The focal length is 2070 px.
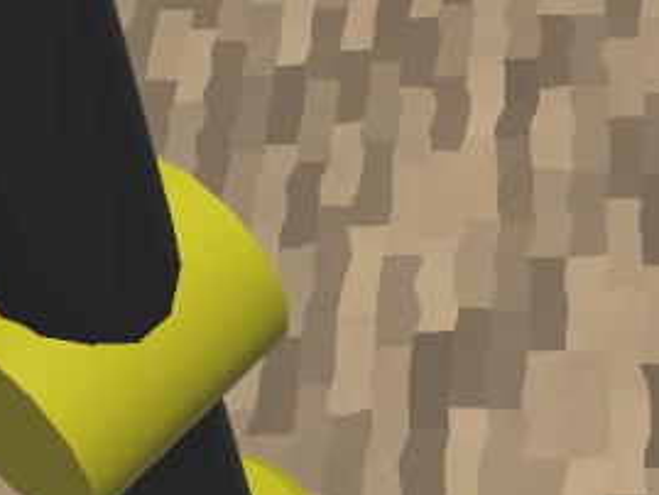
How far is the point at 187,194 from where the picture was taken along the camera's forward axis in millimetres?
438

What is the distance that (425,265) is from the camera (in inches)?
24.05

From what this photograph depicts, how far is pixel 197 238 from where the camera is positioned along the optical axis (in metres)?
0.434

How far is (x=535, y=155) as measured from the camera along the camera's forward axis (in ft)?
2.085

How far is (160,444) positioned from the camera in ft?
1.430

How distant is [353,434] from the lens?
57.2 centimetres

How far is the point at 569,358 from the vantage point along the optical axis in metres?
0.579

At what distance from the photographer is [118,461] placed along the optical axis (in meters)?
0.424
